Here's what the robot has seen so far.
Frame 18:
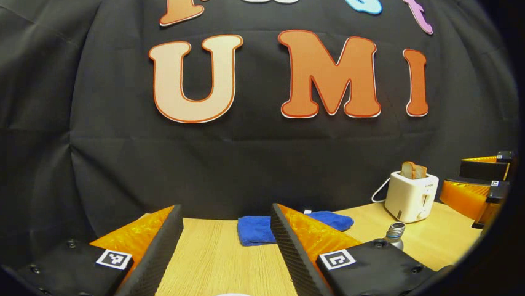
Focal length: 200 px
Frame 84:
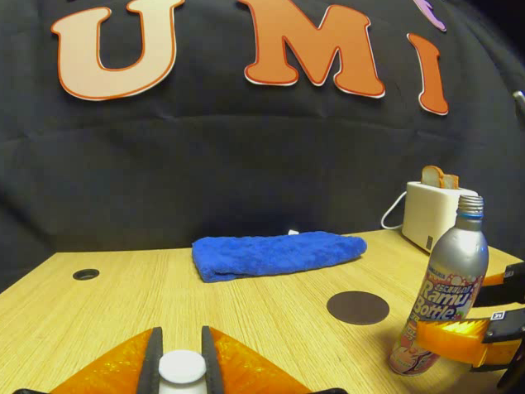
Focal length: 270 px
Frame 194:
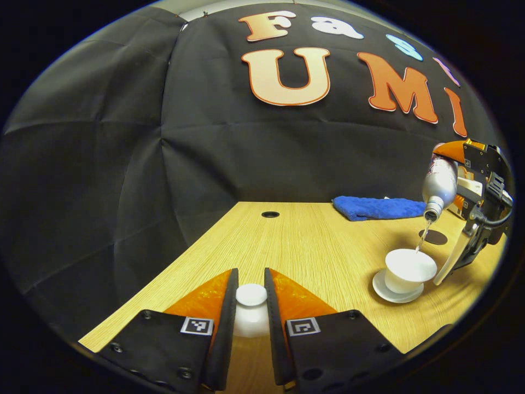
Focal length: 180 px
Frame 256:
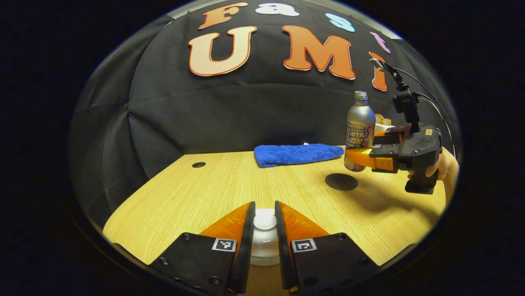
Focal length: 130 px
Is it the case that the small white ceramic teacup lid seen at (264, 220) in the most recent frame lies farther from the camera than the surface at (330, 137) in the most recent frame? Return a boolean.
False

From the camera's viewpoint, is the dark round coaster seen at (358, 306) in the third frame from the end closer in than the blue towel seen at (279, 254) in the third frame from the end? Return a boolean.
True

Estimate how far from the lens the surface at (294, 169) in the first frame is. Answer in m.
0.634

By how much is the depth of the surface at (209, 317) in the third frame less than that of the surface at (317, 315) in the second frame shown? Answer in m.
0.255

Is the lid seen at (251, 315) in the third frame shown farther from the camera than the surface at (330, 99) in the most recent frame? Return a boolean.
False

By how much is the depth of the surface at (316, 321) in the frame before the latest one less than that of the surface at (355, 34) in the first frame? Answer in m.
0.477

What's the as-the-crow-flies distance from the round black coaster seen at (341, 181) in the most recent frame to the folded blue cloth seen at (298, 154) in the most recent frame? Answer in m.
0.207

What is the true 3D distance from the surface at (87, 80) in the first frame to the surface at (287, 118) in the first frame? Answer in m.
0.719

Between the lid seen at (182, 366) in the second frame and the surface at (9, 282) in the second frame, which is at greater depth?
surface at (9, 282) in the second frame

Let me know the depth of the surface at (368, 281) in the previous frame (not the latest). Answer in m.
0.212

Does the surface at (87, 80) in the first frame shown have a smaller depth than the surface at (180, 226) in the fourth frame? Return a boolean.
False

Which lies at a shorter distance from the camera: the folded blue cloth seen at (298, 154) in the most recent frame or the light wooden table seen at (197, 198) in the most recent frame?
light wooden table

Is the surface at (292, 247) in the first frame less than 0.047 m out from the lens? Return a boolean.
False

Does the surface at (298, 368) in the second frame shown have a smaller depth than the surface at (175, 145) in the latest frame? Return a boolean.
True

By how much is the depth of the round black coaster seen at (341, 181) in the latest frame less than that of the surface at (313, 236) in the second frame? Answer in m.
0.288

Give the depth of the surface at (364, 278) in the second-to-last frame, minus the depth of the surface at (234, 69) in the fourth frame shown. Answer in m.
-0.215

